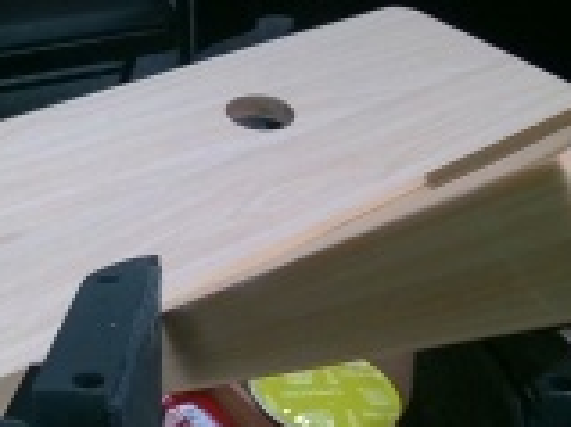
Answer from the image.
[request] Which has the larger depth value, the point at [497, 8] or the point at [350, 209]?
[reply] The point at [497, 8].
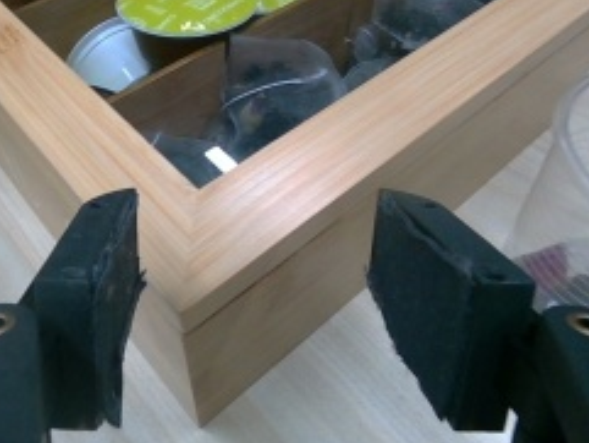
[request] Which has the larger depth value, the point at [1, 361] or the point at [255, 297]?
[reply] The point at [255, 297].
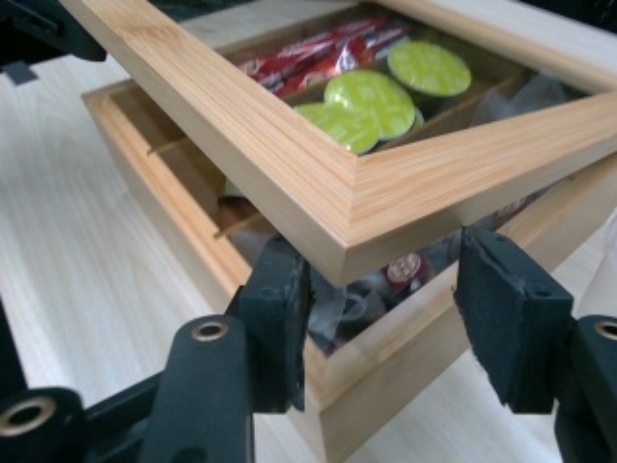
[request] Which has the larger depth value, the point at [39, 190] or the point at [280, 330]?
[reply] The point at [39, 190].
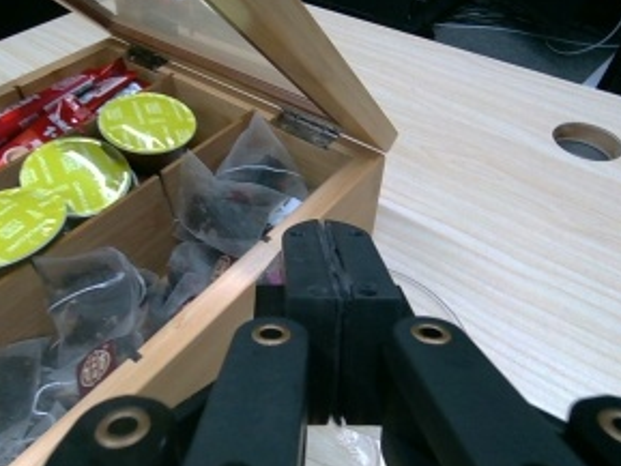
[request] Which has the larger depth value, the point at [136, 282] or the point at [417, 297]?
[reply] The point at [417, 297].
